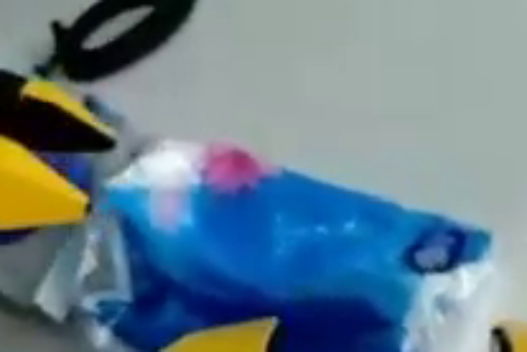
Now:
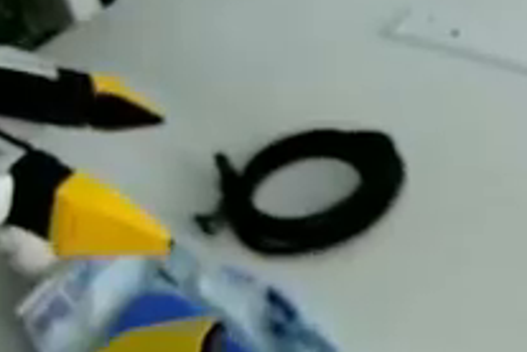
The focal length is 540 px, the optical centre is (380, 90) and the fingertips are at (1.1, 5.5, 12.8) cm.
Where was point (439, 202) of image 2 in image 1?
[242, 21]
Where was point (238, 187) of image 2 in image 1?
[69, 40]
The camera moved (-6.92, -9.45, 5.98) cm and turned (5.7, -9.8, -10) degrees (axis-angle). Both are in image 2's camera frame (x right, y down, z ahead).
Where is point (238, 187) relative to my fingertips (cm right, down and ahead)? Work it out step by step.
Same point in image 1: (69, 40)
Lens distortion: too large to triangulate
Depth ≈ 32.1 cm
Right of the camera ≈ -8.8 cm
Down from the camera ≈ 6.0 cm
From the fingertips = (right, down, depth) - fingertips = (-8.8, 6.0, 32.1) - (1.1, 5.5, 12.8) = (-9.9, 0.5, 19.3) cm
Is that point where the fingertips would close? no
